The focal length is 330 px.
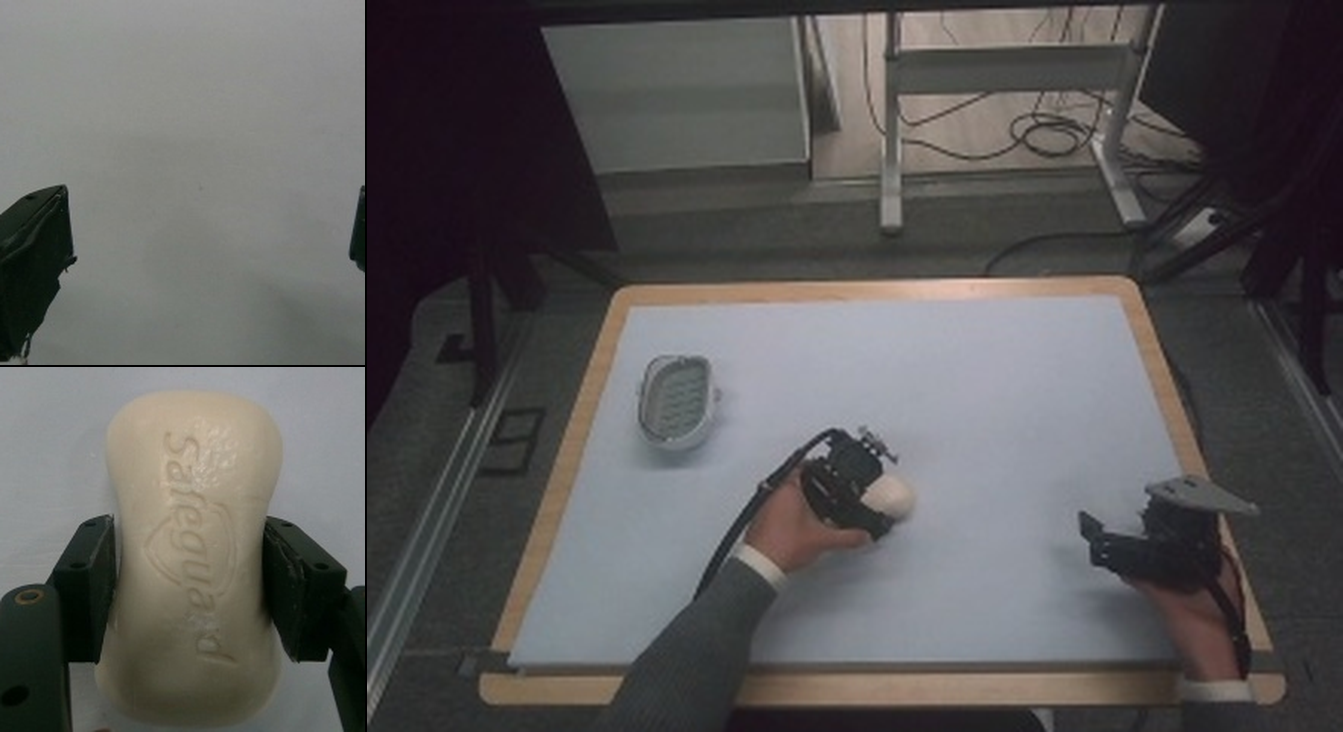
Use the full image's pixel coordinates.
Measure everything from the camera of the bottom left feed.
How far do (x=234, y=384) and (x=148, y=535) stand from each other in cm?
7.1

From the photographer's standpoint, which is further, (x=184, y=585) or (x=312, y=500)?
(x=312, y=500)

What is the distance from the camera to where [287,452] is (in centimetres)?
12.1

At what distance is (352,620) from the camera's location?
0.070m

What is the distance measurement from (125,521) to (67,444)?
0.044 meters

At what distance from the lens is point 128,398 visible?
0.116m

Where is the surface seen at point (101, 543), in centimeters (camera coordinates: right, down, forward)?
(-2.1, -0.1, 8.5)

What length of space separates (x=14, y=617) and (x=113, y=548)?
0.038 metres

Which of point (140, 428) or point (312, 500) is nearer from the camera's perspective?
point (140, 428)

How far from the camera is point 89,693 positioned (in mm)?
105

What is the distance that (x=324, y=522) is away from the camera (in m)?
0.120

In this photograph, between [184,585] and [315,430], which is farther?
[315,430]

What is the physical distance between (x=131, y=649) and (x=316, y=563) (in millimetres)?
50

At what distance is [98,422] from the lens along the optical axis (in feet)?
0.374

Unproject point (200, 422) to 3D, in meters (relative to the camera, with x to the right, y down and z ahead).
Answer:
(0.004, -0.034, 0.088)

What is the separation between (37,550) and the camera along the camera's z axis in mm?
108

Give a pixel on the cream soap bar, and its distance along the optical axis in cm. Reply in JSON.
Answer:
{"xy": [192, 556], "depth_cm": 8.5}

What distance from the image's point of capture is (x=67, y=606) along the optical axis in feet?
0.242
